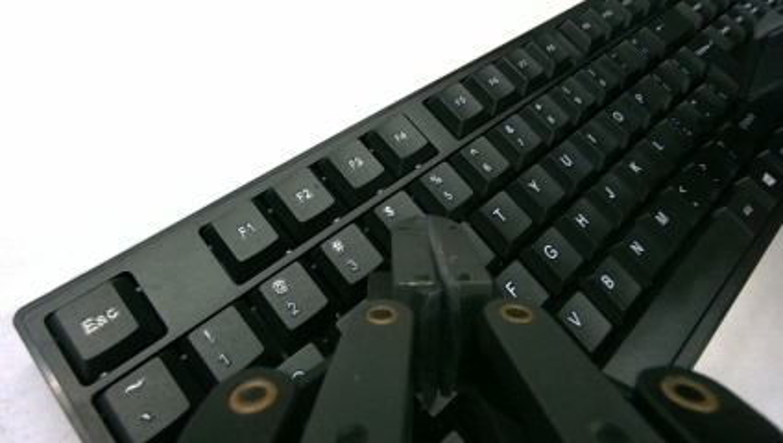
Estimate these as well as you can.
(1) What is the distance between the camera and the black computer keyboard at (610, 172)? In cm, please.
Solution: approximately 14.6 cm
